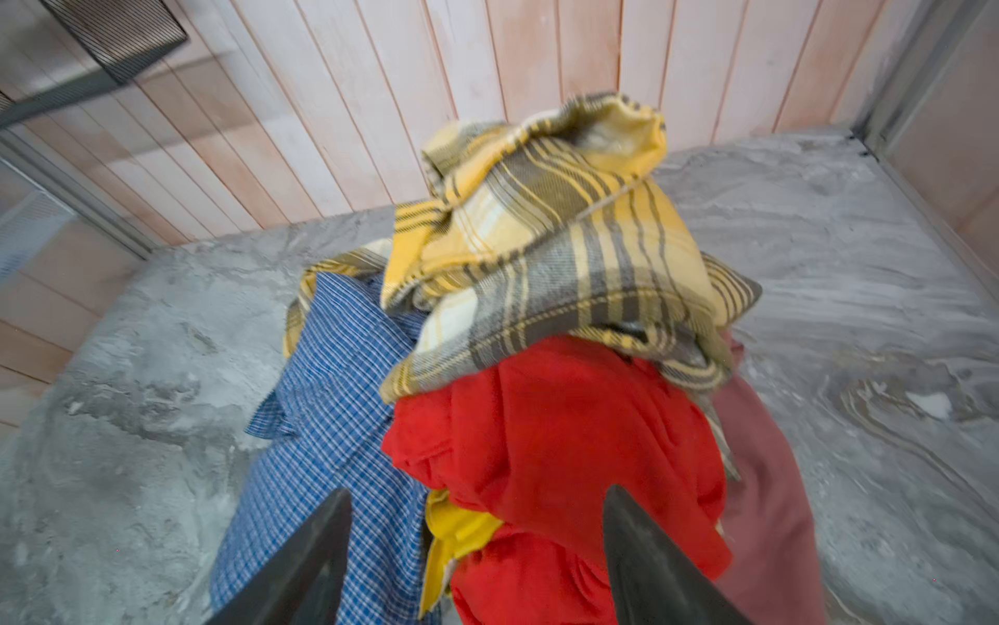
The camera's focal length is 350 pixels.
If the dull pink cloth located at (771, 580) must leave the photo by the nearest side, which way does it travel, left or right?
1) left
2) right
2)
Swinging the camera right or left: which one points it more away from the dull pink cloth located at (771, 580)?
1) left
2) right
1)
